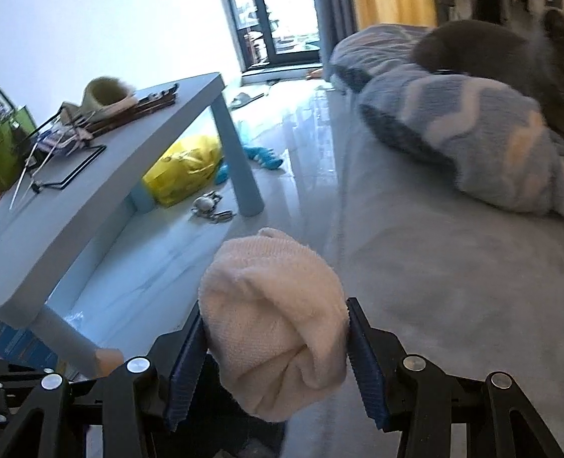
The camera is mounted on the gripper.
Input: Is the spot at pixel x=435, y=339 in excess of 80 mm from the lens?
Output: yep
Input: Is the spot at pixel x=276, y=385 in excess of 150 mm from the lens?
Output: nope
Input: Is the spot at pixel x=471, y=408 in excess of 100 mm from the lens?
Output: nope
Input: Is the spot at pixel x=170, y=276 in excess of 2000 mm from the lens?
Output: nope
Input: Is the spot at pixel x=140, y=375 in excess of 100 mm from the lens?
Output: nope
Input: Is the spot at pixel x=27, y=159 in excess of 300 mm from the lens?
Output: yep
